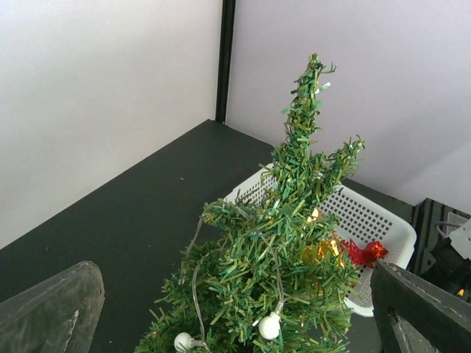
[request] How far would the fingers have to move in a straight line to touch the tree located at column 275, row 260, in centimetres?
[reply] 11.5 cm in a straight line.
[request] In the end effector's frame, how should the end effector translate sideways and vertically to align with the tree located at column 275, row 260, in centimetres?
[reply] You'd move 2.6 cm right and 6.9 cm down.
